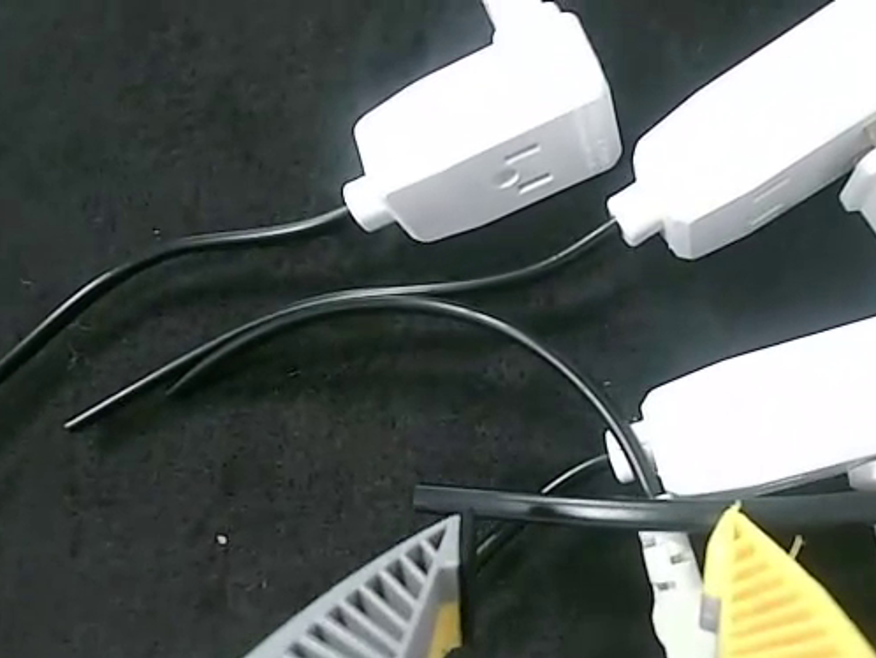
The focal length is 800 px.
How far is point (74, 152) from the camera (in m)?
0.203
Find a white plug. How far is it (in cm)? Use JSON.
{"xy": [512, 124], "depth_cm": 14.5}
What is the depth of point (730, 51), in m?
0.170
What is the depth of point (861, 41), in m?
0.132
